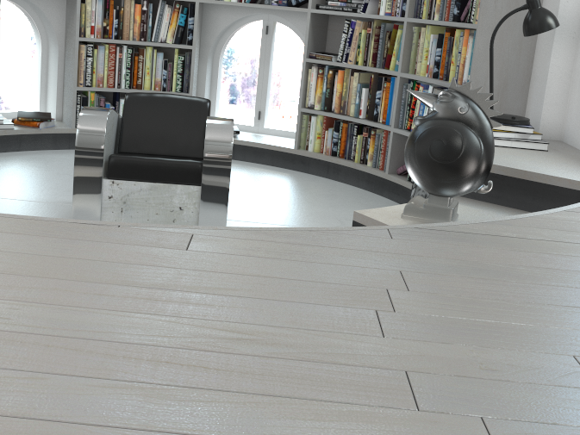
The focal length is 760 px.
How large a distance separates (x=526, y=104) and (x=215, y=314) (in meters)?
3.46

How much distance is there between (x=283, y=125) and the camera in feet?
99.0

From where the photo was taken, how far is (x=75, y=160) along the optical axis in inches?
154

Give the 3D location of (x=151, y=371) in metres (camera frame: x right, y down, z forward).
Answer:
(-0.22, 0.25, 1.25)

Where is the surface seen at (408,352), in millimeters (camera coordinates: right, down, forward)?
(215, 244, 1422)

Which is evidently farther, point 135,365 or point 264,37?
point 264,37

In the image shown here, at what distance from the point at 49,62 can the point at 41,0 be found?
541mm

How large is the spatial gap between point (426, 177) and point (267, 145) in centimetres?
340

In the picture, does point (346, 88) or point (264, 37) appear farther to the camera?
point (264, 37)

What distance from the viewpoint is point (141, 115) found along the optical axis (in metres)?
4.39

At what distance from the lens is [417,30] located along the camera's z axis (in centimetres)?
521

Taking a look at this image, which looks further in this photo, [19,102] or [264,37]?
[19,102]

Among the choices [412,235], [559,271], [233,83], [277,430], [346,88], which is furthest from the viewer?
[233,83]

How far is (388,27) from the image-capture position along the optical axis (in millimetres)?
5472

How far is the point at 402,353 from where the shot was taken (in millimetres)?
1415

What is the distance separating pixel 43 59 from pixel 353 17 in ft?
8.53

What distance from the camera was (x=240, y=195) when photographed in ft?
17.1

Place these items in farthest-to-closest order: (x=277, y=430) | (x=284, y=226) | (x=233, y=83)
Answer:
(x=233, y=83) → (x=284, y=226) → (x=277, y=430)

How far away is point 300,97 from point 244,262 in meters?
4.31

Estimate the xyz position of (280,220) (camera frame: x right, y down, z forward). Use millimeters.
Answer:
(-59, 14, 4707)

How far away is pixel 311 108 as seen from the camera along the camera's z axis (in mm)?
5999

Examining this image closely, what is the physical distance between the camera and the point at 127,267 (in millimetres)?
1688

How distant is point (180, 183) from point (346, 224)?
1.21 m
